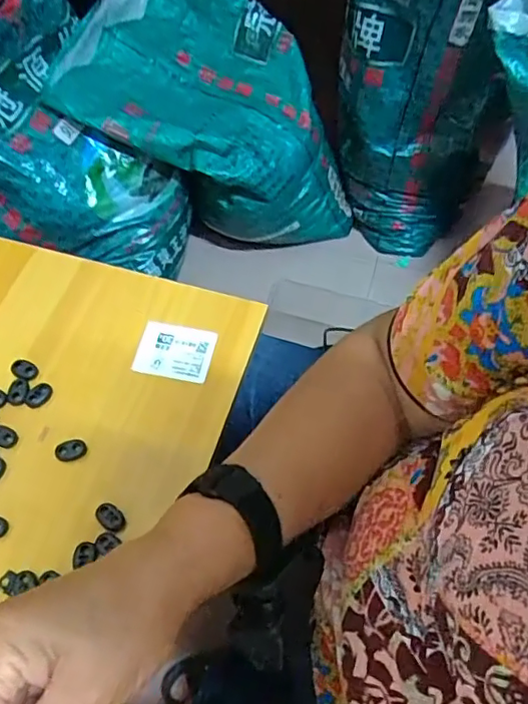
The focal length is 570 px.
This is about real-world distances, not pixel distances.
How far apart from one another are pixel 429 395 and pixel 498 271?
0.252 feet

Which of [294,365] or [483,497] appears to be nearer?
[483,497]

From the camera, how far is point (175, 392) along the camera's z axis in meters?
0.438

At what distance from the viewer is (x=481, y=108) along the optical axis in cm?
100.1

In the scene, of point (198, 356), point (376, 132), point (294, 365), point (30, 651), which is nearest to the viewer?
point (30, 651)

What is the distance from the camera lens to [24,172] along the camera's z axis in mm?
905

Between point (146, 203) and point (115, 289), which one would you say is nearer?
point (115, 289)

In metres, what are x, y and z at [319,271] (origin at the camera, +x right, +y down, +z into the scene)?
(0.115, -0.166, 1.220)

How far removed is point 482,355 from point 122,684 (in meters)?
0.216

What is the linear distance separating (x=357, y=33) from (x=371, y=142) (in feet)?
0.605

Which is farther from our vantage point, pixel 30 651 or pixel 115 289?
pixel 115 289

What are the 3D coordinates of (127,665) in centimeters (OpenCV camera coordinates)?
(-5.7, 13.0, 22.5)

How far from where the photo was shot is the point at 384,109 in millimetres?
1012

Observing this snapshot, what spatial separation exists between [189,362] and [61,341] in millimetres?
106

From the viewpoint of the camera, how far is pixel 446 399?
0.298m

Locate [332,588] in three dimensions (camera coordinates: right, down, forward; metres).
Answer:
(0.044, 0.152, 0.356)

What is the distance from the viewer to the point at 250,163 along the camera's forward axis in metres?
0.985

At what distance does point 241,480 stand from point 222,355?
165 millimetres

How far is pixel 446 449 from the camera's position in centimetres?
26.8

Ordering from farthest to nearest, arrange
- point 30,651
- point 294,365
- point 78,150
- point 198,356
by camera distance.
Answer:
point 78,150, point 294,365, point 198,356, point 30,651

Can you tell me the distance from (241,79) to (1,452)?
86.3cm

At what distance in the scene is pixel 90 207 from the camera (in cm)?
95.7

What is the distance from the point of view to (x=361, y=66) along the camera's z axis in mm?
977
